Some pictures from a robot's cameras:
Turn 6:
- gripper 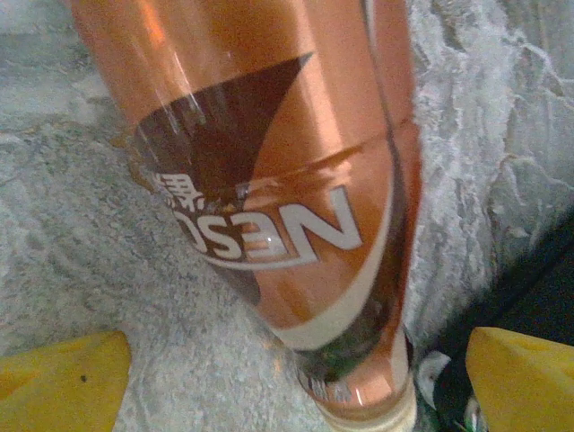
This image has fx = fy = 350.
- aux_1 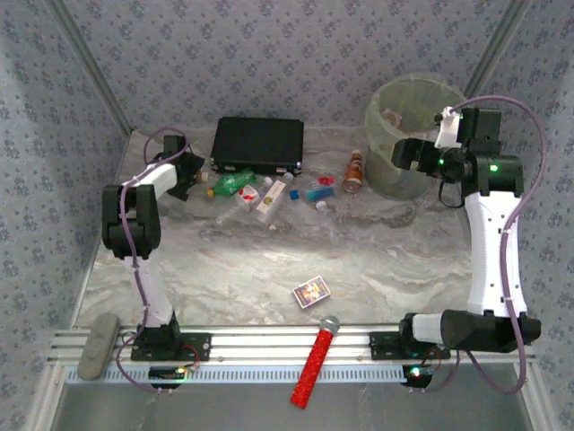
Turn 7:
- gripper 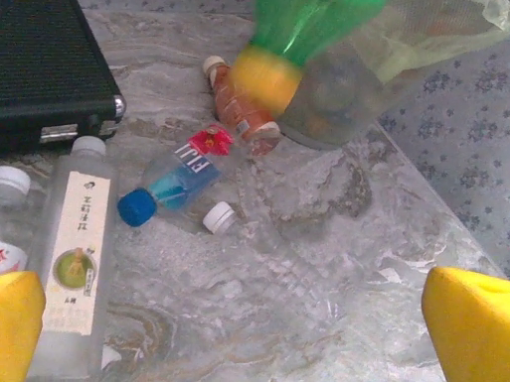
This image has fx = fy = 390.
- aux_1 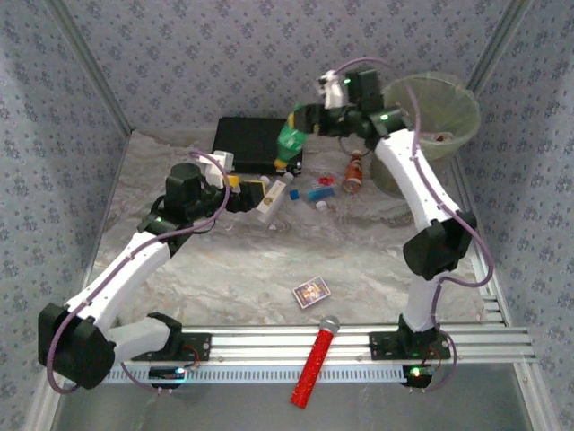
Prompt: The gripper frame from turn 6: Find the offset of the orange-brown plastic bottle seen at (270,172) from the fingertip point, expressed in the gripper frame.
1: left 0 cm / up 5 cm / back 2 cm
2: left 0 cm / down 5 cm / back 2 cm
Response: 1

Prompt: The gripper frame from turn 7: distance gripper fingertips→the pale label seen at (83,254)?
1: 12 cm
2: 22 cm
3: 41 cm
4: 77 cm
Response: 2

